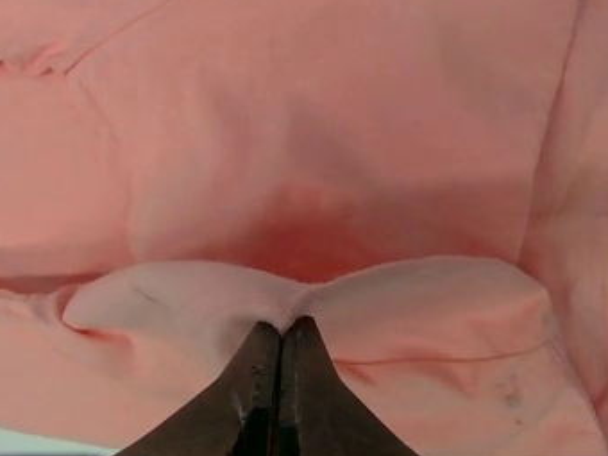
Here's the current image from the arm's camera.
Find the depth of the spot at [127, 428]. Give it in m.
0.361 m
Find the depth of the spot at [462, 9]. Give it in m.
0.255 m
Find the depth of the spot at [587, 405]. Give it in m.
0.261 m
Find the depth of the spot at [310, 206]. Give it in m.
0.286 m
Find the depth of the spot at [481, 95]. Give it in m.
0.250 m
Find the depth of the spot at [346, 245]. Give it in m.
0.286 m
From the spot at [310, 206], how far is the spot at [346, 245] (m)?
0.021 m
At what distance from the camera does the spot at [433, 56] appear (m)?
0.259 m
